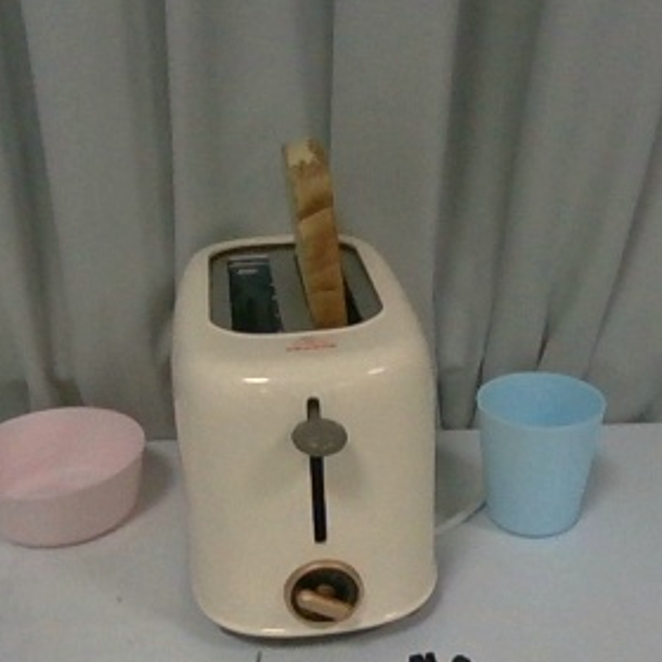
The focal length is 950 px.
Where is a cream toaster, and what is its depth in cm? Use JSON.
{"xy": [306, 426], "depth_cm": 42.3}
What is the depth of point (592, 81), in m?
0.537
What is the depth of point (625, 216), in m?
0.584
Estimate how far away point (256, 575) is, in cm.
47.3
